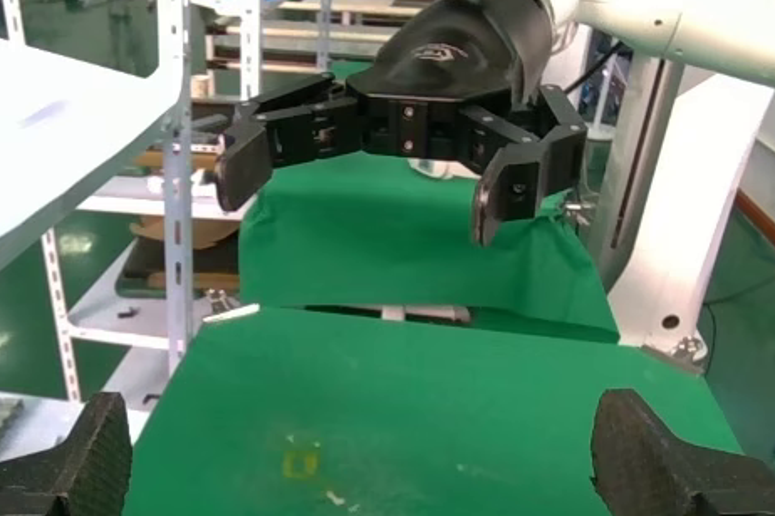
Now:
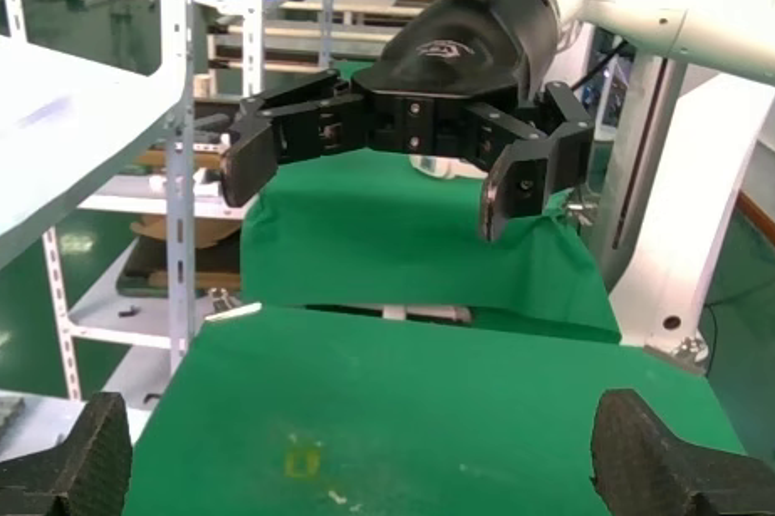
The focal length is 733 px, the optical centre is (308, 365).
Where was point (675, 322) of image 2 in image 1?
[673, 321]
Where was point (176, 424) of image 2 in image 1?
[175, 425]
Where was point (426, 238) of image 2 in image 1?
[425, 238]
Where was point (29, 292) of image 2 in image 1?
[27, 293]
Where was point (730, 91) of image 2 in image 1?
[728, 90]
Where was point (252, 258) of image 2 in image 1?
[250, 259]
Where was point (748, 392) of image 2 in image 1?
[748, 391]
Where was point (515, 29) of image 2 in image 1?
[509, 32]
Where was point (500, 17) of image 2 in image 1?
[494, 20]
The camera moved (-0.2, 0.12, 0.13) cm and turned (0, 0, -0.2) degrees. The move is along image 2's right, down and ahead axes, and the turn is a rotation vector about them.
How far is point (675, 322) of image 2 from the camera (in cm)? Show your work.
Match in image 1: (673, 321)
Lens distortion: small
Without the rotation = (673, 321) rotated by (0, 0, 0.2) degrees = (673, 322)
Parallax in x = 673 - 675 = -2 px, too small to triangulate
Depth ≈ 191.0 cm
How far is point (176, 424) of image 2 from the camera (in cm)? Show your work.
Match in image 1: (175, 425)
Lens distortion: small
Without the rotation = (175, 425) rotated by (0, 0, 0.2) degrees = (175, 425)
Parallax in x = 175 - 176 = -1 px, too small to triangulate
Depth ≈ 72.9 cm
